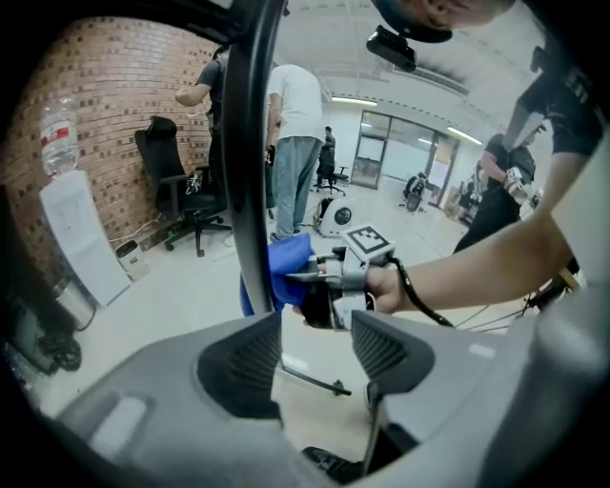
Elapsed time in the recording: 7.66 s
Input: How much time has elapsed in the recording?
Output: The elapsed time is 7.66 seconds.
Input: How far off is the cloth near 291,268 from whoever took this picture? Answer in a sentence.
Output: The depth at the cloth near 291,268 is 0.178 metres.
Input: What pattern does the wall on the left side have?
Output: Brick
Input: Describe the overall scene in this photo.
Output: This is a fisheye view of a bright indoor workspace with a pale floor, office chairs and several people standing around. In the foreground, a person's arm reaches in with a hand-held gripper device near a blue cloth and a dark vertical pole. Dark gripper jaws are visible at the bottom of the view.
Input: Compared with the surface at 211,176, is the surface at 289,291 farther from the camera? (Y/N)
Output: N
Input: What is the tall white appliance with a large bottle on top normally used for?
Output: It is used for dispensing drinking water.
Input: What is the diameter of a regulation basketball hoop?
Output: A regulation basketball hoop is 18 inches (about 46 cm) in diameter.
Input: For my depth test, please say which of the surface at 390,202 and the surface at 393,294 is the farther object. Answer in a sentence.
Output: Between the surface at 390,202 and the surface at 393,294, the one lying at greater depth is the surface at 390,202.
